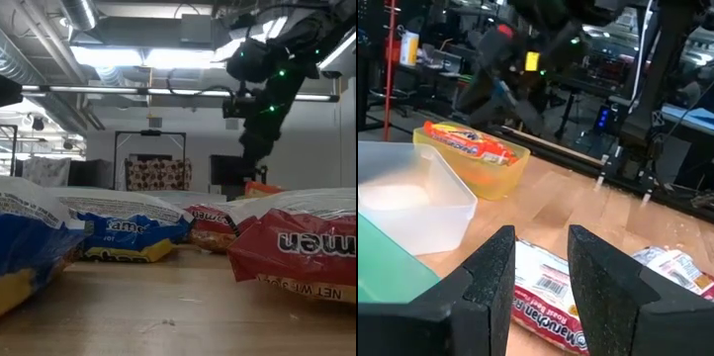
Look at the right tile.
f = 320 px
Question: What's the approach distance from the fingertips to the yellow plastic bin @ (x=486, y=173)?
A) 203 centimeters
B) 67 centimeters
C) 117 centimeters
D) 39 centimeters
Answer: D

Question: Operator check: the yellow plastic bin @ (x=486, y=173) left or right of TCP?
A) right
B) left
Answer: B

